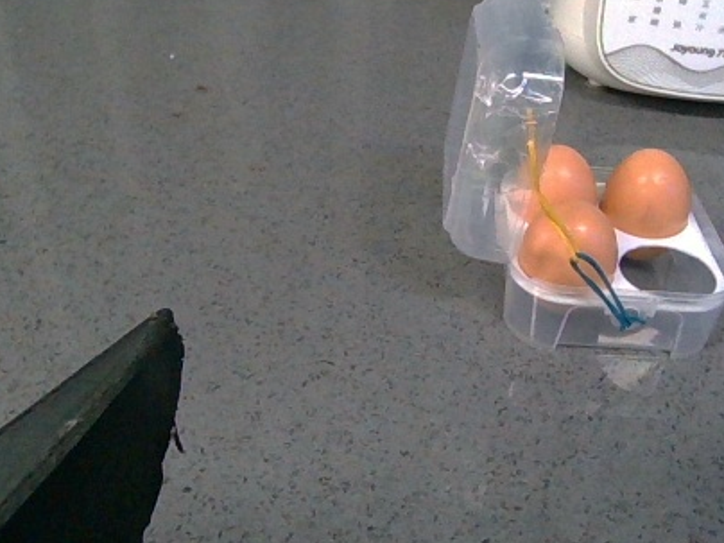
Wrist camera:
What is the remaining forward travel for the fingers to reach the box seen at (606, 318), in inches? The box seen at (606, 318): 6 in.
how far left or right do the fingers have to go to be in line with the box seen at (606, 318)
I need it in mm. Approximately 76 mm right.
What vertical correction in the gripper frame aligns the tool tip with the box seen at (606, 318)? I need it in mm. Shift 131 mm down.
